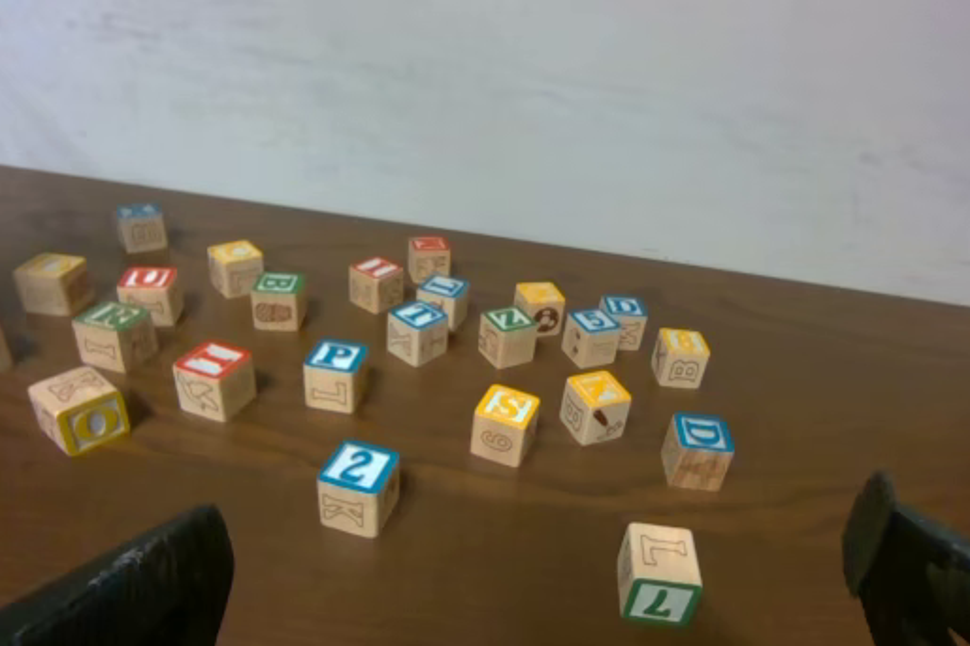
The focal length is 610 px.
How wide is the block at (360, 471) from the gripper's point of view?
3.9 cm
